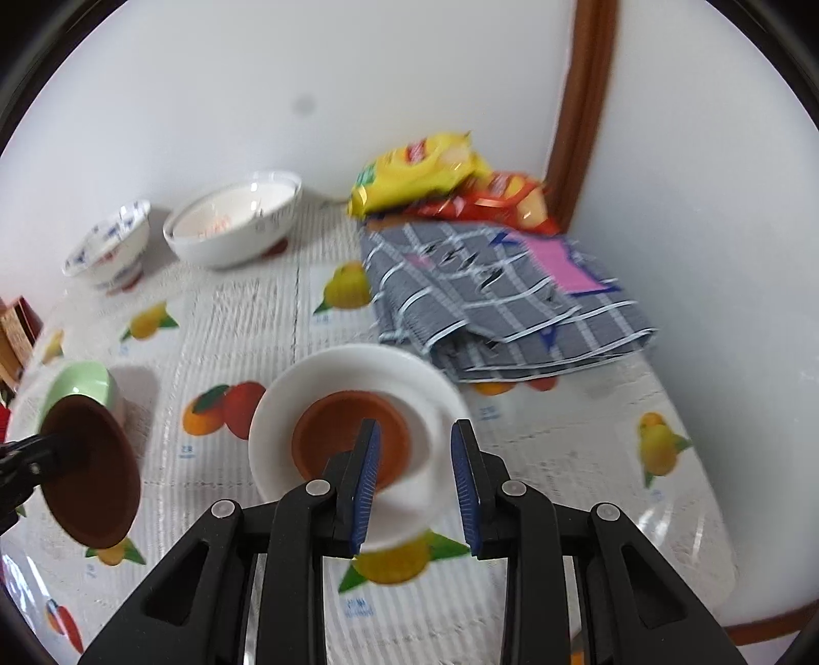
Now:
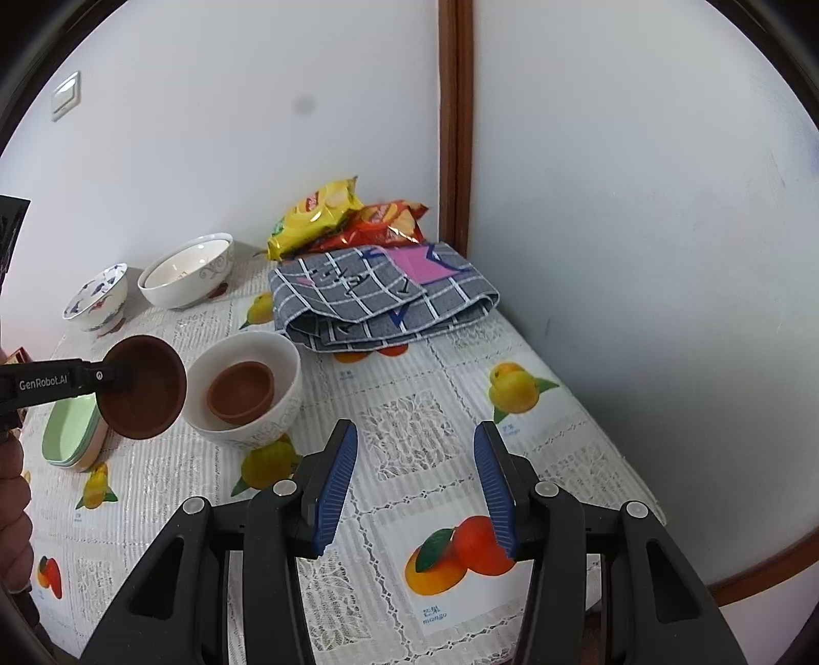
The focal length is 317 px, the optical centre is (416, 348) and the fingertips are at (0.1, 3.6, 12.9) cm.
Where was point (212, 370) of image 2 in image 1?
[300, 398]
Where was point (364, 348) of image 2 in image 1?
[511, 378]
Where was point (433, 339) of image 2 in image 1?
[583, 372]
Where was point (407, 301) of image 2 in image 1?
[559, 319]
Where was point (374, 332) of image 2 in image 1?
[525, 358]
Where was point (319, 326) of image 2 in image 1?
[455, 340]
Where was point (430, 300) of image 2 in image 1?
[582, 321]
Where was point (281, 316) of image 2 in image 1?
[417, 328]
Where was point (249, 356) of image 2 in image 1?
[361, 380]
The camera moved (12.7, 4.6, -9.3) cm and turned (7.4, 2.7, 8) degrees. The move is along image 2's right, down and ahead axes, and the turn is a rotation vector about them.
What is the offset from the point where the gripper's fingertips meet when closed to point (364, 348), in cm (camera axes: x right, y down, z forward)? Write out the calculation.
Match in image 1: (511, 378)
Lens distortion: small
Corrected for the turn = (511, 378) rotated by (-7.4, -2.7, -8) degrees = (503, 407)
Parallax in x = 503 - 364 = 139 px
Pixels from centre = 503 - 416 = 87 px
Depth = (focal length * move right - pixels from centre * move ahead) / parallax = (317 * 12.7 - 87 * (-9.3)) / 139 = (4025.9 - (-809.1)) / 139 = 4835 / 139 = 34.8 cm
Right of the camera = (x - centre x) * depth / focal length = (364 - 416) * 34.8 / 317 = -5.7 cm
Down from the camera = (y - centre y) * depth / focal length = (348 - 348) * 34.8 / 317 = 0.0 cm
Offset = (right, down, depth) - fingertips = (-5.7, 0.0, 34.8) - (0.1, 3.6, 12.9) = (-5.8, -3.6, 21.9) cm
If I closed now, would that point be between the fingertips? no
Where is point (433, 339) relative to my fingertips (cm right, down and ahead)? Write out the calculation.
Match in image 1: (583, 372)
Lens distortion: too large to triangulate
Estimated depth ≈ 36.3 cm
Right of the camera = (x - centre x) * depth / focal length = (433 - 416) * 36.3 / 317 = 1.9 cm
Down from the camera = (y - centre y) * depth / focal length = (339 - 348) * 36.3 / 317 = -1.0 cm
Offset = (right, down, depth) - fingertips = (1.9, -1.0, 36.3) - (0.1, 3.6, 12.9) = (1.8, -4.6, 23.4) cm
If I closed now, would that point be between the fingertips? no
